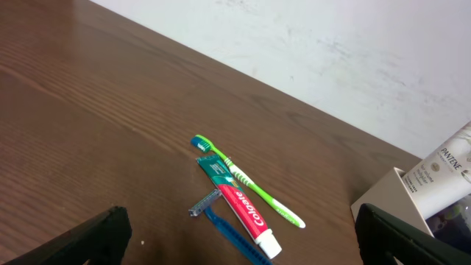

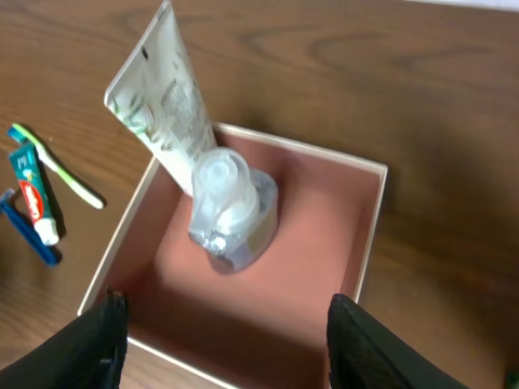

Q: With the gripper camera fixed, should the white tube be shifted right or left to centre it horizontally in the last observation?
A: right
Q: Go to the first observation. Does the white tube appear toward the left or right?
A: right
